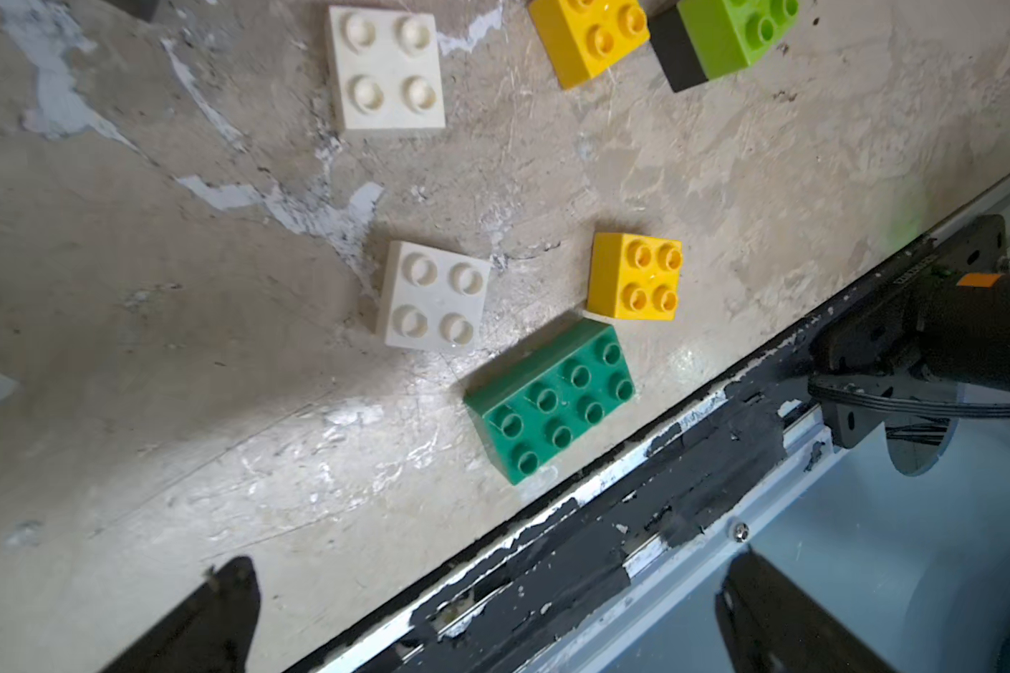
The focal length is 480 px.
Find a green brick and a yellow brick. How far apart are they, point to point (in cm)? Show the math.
Green brick: pixel (561, 389), depth ≈ 18.8 cm
Yellow brick: pixel (586, 13), depth ≈ 17.2 cm
Offset across the image ≈ 12.8 cm
Depth offset = 18.8 - 17.2 = 1.6 cm
Distance = √(offset across the image² + depth offset²) = √(12.8² + 1.6²) = 12.9 cm
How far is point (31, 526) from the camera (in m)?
0.14
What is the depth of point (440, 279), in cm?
16.0
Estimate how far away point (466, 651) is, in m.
0.20
